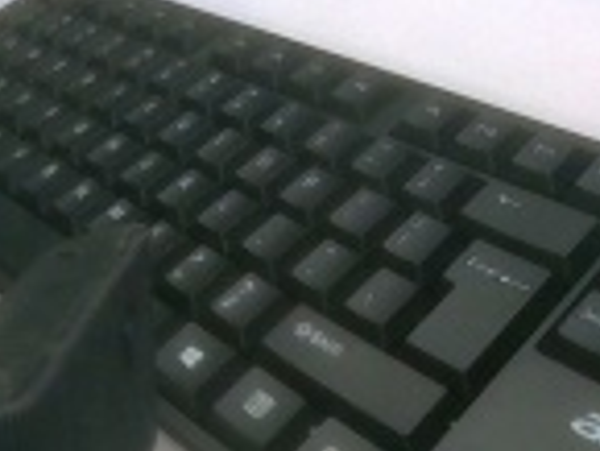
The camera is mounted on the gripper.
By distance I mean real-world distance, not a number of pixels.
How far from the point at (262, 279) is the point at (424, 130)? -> Approximately 6.2 cm.
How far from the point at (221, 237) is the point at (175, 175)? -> Approximately 3.5 cm.
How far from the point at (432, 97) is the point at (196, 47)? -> Approximately 9.9 cm.
